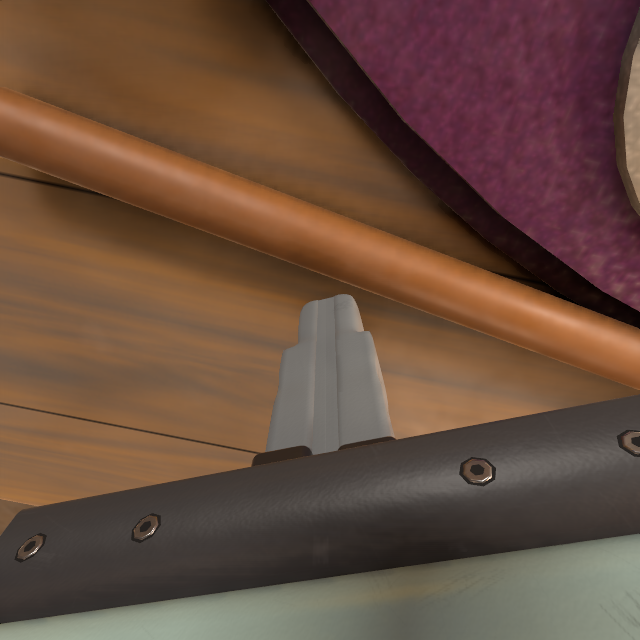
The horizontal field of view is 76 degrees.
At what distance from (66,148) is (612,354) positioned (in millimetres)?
232

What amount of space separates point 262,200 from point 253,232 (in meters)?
0.013

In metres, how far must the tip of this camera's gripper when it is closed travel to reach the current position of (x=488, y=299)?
0.066

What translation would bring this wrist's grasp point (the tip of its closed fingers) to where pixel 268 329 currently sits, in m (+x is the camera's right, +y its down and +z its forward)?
(-0.031, 0.005, 0.055)

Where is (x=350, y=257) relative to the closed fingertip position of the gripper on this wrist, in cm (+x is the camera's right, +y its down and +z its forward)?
(0.7, -2.5, 0.8)

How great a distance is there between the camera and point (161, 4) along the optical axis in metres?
0.148

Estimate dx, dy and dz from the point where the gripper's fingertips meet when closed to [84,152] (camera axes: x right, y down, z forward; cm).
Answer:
(-9.2, -6.2, -0.2)

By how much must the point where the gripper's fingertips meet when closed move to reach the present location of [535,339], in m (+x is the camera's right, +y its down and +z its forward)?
(0.086, 0.008, 0.018)

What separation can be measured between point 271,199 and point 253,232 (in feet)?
0.048

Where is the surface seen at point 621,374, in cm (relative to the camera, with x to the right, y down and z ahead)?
(13.1, 2.4, 17.7)

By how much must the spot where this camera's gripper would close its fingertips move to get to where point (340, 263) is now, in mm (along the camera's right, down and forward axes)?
(3, -23, 9)

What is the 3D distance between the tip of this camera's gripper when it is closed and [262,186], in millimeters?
62

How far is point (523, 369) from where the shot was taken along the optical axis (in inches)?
8.14

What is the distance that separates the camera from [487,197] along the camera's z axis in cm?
15.5

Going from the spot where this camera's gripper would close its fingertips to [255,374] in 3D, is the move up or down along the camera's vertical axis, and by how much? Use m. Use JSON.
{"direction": "down", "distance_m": 0.030}

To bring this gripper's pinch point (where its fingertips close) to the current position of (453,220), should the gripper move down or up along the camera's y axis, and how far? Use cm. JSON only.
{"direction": "up", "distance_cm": 4.3}

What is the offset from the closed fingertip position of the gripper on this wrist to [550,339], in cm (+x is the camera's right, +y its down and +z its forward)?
(9.2, 0.8, 1.8)

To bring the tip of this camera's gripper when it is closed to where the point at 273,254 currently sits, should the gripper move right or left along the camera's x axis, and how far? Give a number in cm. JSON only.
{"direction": "left", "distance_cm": 2.4}

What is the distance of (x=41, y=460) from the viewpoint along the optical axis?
267 mm

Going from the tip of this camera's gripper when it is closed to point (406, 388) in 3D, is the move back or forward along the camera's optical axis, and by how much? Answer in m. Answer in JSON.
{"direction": "forward", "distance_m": 0.065}
